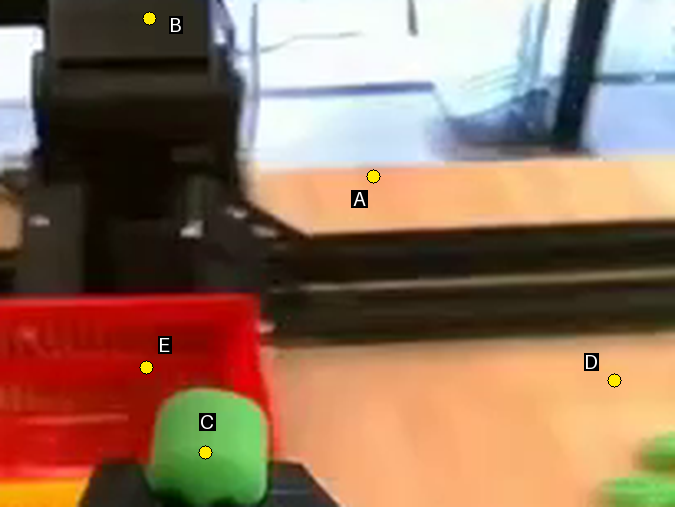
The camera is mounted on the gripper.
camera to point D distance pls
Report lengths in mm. Around 519 mm.
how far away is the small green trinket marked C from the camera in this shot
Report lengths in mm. That's 97 mm.
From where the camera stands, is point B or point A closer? Point B is in front.
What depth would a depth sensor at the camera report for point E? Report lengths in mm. That's 452 mm.
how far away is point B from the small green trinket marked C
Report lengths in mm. Roughly 368 mm.
